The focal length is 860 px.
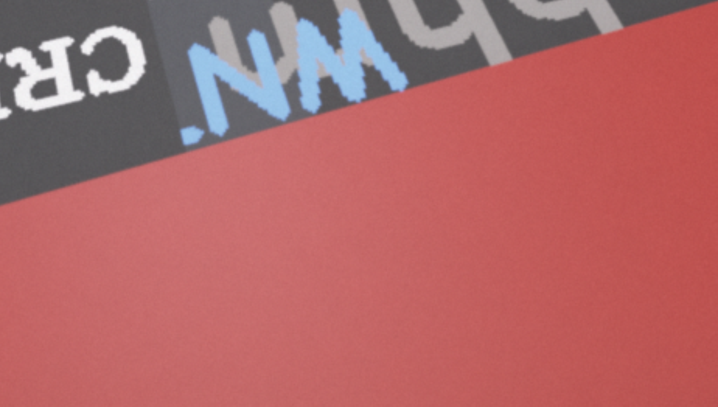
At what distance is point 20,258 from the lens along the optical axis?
0.113 metres

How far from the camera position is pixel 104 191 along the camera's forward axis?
11.8 cm

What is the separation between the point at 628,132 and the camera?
0.129 m

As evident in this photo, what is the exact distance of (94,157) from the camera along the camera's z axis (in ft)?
0.405

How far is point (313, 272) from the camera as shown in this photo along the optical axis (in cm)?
11.5

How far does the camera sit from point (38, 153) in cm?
12.3

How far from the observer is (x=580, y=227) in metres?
0.121

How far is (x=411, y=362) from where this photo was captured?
0.111 m

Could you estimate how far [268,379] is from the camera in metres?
0.109
